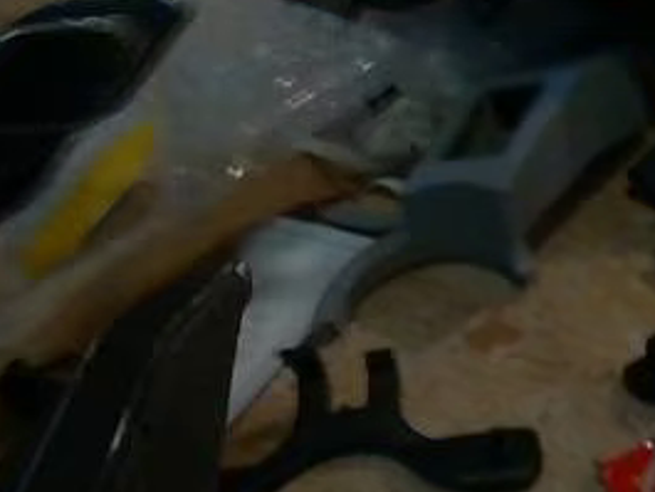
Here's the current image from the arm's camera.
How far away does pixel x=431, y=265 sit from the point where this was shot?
268 mm
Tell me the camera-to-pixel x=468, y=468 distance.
208 mm
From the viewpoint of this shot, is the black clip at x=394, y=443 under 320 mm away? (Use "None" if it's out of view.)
yes
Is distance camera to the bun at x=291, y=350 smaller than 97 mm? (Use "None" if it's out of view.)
None
